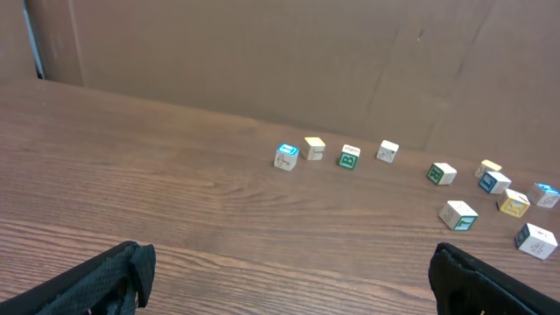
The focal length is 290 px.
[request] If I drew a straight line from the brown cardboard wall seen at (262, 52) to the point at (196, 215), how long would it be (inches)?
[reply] roughly 14.6in
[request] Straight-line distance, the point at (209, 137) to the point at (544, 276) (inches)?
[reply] roughly 20.6in
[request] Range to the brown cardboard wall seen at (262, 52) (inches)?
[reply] roughly 22.6in
